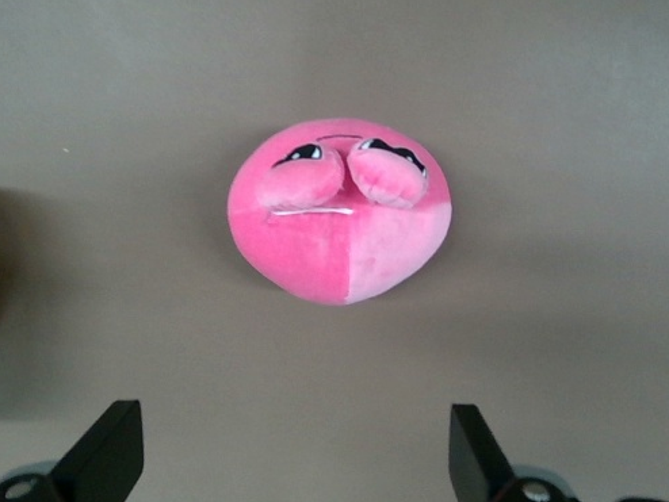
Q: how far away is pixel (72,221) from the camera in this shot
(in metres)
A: 0.519
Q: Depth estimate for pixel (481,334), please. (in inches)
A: 21.4
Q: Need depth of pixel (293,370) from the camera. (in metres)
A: 0.557
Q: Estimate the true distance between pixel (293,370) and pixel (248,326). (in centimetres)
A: 6.6
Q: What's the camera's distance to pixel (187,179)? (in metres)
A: 0.507
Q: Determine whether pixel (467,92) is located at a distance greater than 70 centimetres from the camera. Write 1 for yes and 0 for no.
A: 0
